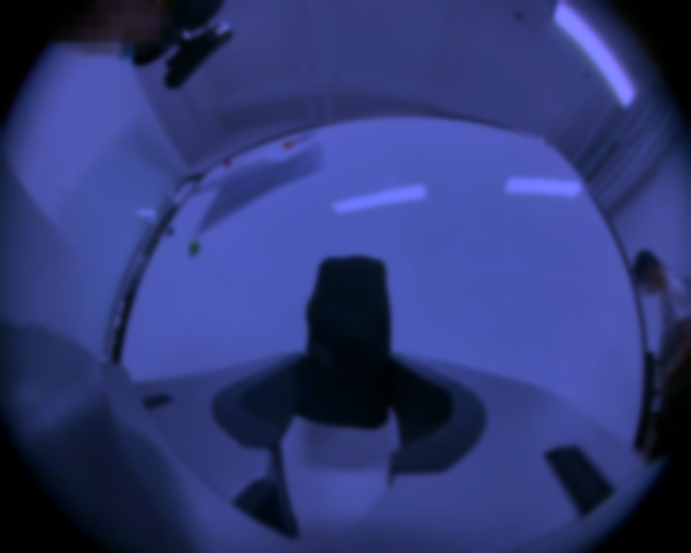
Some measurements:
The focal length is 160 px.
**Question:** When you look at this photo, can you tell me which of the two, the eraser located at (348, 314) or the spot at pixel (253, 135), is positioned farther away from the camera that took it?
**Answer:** The spot at pixel (253, 135) lies farther out.

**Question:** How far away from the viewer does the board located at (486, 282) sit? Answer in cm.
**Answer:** Its depth is about 11.0 centimetres.

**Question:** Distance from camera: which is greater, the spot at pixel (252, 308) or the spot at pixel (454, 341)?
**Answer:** That's the spot at pixel (252, 308).

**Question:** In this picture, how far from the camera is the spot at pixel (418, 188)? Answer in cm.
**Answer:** Roughly 17.1 centimetres from the viewpoint.

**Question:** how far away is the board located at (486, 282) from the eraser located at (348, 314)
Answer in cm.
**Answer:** 11.7 centimetres or so.

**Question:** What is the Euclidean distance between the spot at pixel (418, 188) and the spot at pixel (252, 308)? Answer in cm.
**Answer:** Best guess: 23.0 centimetres.

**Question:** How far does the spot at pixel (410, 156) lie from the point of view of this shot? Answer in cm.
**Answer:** Depth: 20.6 centimetres.

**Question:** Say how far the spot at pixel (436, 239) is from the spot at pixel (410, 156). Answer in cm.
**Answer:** That's roughly 16.6 centimetres.

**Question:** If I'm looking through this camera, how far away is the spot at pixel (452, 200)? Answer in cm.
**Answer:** That's 15.3 centimetres.

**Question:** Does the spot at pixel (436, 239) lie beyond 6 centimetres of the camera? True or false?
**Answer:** true

